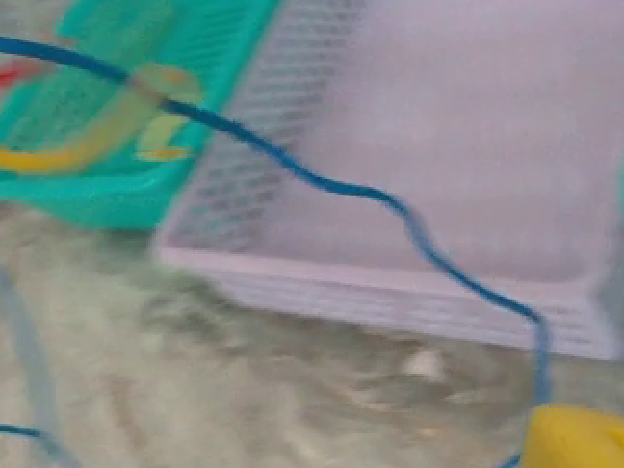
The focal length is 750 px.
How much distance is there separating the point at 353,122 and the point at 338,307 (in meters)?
0.172

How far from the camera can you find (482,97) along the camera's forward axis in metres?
0.499

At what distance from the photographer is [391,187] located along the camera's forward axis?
1.615 feet

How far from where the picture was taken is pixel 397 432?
0.399m

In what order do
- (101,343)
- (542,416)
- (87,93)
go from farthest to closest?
(87,93) → (101,343) → (542,416)

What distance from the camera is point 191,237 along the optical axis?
17.80 inches

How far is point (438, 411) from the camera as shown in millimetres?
395

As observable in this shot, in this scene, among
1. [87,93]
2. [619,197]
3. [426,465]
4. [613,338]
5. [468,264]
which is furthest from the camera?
[87,93]

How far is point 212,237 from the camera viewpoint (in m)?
0.465

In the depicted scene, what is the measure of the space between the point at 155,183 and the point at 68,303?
198 mm

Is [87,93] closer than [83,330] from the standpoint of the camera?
No

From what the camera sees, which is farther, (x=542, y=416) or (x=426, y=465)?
(x=426, y=465)

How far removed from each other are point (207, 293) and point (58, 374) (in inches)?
5.21

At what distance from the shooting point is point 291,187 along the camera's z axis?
52.9 centimetres

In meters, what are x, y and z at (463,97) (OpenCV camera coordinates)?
(0.100, -0.092, 0.507)

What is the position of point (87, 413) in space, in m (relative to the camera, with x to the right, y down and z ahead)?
(-0.154, 0.122, 0.513)

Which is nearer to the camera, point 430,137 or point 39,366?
point 430,137

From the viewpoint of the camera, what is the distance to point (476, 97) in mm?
501

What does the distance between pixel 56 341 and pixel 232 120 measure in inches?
9.24

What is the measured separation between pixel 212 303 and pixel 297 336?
0.260 ft

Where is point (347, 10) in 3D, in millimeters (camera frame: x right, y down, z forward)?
(28, -178, 592)

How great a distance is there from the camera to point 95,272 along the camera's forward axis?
598mm

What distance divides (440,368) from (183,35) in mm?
478
